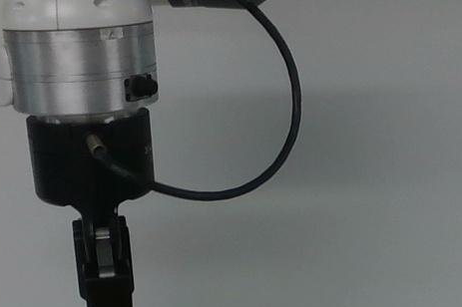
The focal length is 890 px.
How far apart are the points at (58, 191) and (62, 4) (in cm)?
10.7
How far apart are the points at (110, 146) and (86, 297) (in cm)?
10.0
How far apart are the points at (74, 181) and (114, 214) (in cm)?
3.0
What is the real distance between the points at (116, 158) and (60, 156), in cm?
3.2
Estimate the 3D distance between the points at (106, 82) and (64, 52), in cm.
2.8
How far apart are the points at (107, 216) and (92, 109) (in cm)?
6.3
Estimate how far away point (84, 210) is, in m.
0.53
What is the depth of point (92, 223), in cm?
52.8
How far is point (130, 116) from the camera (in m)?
0.56
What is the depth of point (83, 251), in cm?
55.1
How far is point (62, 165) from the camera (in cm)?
52.0
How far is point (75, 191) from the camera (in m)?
0.52
